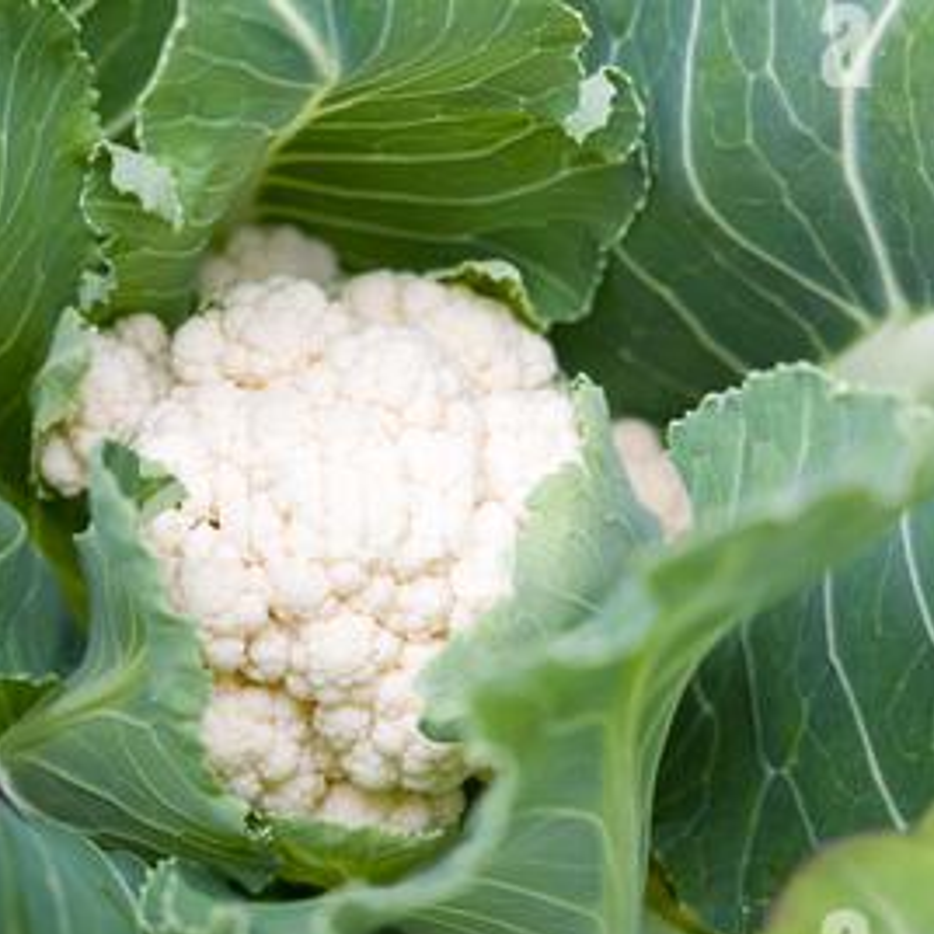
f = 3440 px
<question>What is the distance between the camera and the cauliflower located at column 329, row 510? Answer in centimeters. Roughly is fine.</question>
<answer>approx. 80 centimeters</answer>
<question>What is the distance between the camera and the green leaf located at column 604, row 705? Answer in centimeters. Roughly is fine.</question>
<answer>approx. 69 centimeters</answer>
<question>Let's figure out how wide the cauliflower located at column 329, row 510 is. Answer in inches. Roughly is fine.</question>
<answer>approx. 6 inches</answer>
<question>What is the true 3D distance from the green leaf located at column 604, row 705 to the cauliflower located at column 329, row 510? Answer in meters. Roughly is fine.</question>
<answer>approx. 0.13 meters</answer>
